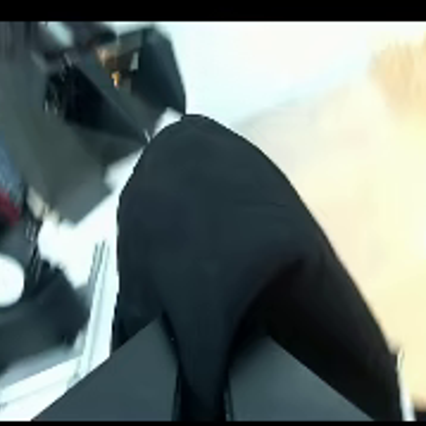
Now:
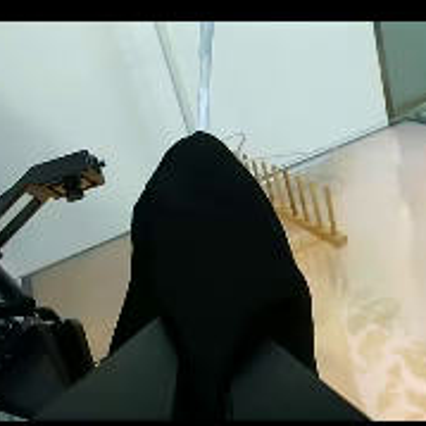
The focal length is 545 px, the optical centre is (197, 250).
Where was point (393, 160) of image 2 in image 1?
out of view
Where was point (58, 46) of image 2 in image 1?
out of view
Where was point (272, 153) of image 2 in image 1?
out of view
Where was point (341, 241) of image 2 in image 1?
out of view
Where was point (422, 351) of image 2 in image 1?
out of view
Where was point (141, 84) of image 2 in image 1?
out of view
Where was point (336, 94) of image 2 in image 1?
out of view
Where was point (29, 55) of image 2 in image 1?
out of view
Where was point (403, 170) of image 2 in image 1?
out of view
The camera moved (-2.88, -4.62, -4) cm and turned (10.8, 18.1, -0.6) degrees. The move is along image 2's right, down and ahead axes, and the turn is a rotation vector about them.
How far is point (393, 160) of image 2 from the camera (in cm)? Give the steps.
Match in image 1: out of view, so can't triangulate
Depth ≈ 113.7 cm
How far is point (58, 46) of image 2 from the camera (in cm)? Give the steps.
Match in image 1: out of view, so can't triangulate
Depth ≈ 108.7 cm
